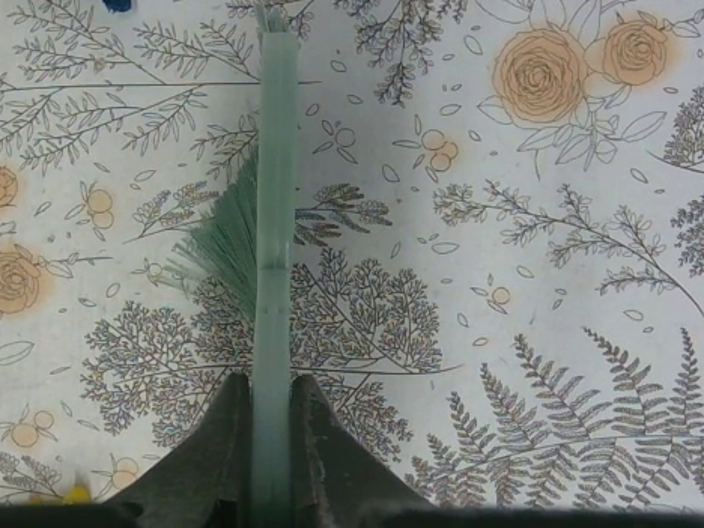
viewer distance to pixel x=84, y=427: 267 millimetres.
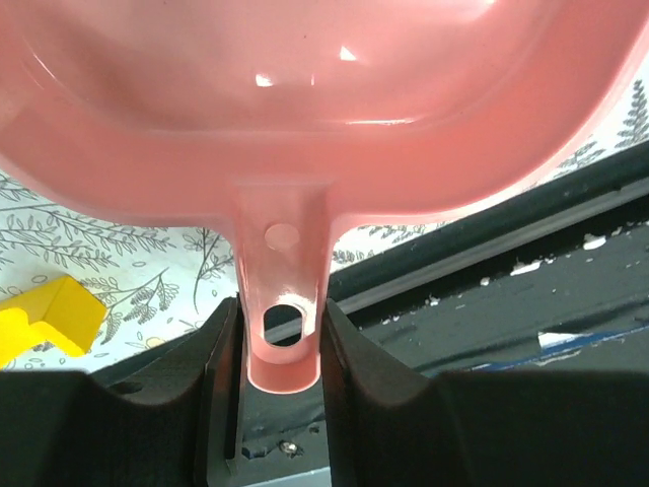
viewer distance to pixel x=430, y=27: 110 millimetres.
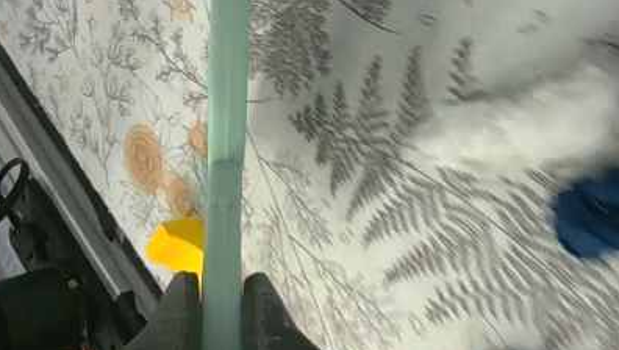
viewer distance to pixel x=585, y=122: 214 millimetres.
